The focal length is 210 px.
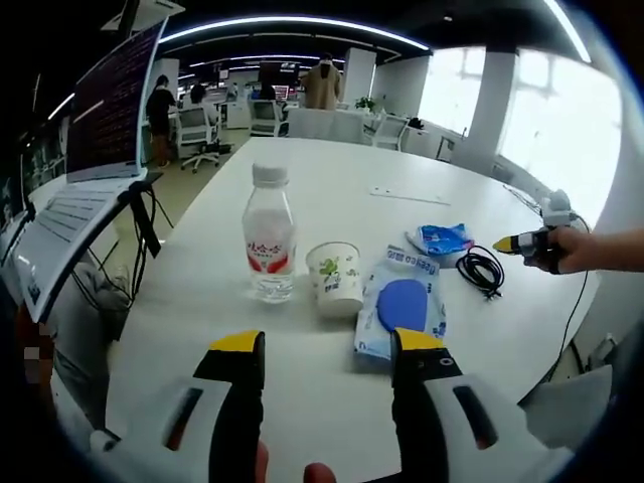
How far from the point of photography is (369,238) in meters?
0.393

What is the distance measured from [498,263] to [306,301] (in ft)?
1.456

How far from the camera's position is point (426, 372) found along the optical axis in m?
0.065

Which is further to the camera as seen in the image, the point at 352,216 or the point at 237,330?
the point at 352,216

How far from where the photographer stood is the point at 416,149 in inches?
119.79

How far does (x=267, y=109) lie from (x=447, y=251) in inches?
105.40

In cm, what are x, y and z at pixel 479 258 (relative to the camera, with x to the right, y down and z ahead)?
(32.5, 3.9, 37.2)

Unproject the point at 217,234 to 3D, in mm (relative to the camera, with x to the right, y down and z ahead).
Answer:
(-197, -9, 343)

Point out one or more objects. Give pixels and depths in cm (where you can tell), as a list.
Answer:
- open laptop (96, 151)
- clear water bottle (270, 239)
- small blue packet (440, 238): 37.3 cm
- coiled black cable (480, 270)
- blue-and-white wipes pack (399, 307): 26.3 cm
- paper cup (335, 278): 23.6 cm

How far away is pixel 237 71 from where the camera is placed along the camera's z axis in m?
3.867

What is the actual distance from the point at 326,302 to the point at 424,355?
15.5cm

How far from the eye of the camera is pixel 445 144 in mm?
2659

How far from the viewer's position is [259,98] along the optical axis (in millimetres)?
2185

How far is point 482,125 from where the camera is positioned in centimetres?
217.1

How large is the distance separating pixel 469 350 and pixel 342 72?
21.003ft

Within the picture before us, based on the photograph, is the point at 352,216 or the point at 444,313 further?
the point at 352,216

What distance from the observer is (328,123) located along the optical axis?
1.073m

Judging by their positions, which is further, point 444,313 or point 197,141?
point 197,141
